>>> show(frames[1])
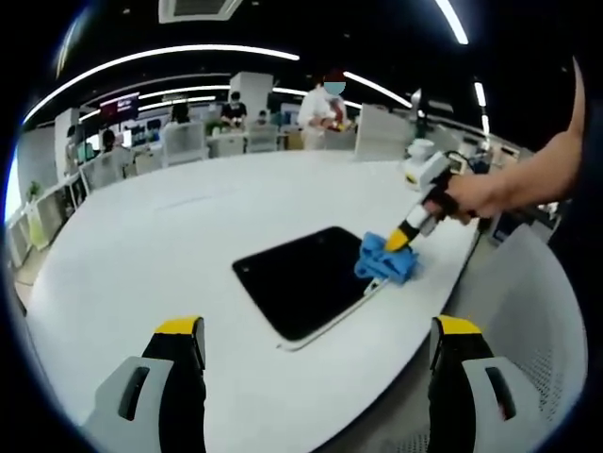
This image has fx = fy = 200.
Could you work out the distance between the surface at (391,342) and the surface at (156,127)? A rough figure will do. 683 cm.
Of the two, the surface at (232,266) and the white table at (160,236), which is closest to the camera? The surface at (232,266).
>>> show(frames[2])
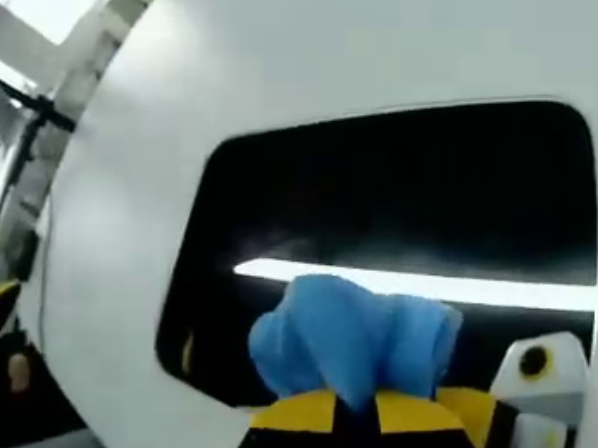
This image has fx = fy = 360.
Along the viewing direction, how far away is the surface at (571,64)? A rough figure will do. 12 cm.
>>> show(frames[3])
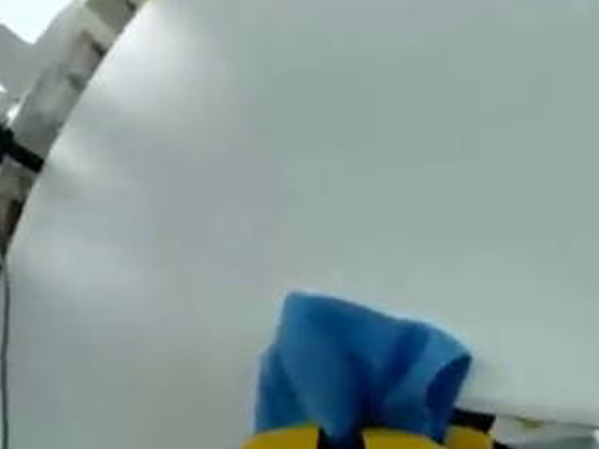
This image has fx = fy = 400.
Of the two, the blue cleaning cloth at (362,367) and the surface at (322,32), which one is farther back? The surface at (322,32).
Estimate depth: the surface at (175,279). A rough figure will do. 23 cm.
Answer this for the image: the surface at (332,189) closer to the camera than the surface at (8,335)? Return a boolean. True
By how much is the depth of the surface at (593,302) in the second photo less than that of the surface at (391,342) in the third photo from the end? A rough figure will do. 10 cm.
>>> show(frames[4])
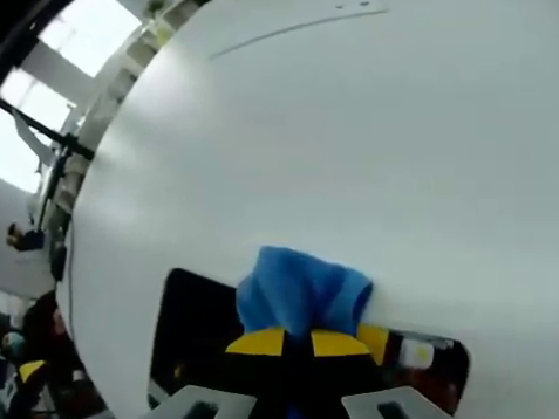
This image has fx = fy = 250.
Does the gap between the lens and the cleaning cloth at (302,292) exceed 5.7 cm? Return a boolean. True
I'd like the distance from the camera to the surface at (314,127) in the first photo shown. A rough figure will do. 152 cm.
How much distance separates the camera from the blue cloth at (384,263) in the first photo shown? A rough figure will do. 29 cm.
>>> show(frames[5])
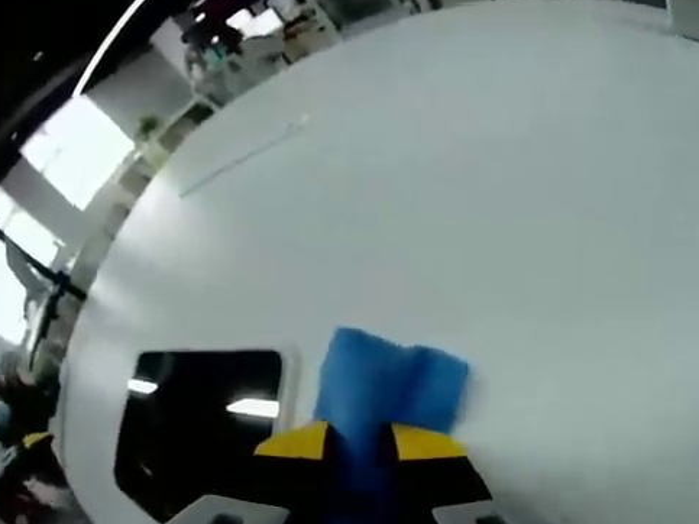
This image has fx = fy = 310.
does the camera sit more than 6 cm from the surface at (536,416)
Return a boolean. True
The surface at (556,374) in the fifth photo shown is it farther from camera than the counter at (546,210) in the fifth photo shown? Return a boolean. False
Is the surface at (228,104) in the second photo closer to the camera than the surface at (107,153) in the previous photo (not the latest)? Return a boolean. True
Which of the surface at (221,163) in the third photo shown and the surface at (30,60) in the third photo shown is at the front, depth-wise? The surface at (221,163) in the third photo shown.
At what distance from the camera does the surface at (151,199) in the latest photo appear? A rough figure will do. 72 cm.
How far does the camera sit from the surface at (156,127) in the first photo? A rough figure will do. 396 cm.
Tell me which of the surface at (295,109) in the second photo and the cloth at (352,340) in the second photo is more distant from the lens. The surface at (295,109) in the second photo.
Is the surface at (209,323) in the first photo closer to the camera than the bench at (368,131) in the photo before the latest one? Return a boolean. False
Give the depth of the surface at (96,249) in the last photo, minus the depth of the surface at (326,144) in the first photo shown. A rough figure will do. 188 cm.
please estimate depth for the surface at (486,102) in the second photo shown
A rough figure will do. 14 cm.
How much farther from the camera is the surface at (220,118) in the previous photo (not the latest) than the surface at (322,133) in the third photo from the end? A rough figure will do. 5 cm.
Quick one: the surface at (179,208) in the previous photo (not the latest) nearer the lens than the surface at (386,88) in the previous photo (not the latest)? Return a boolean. False
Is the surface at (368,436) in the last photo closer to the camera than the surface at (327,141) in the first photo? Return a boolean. True
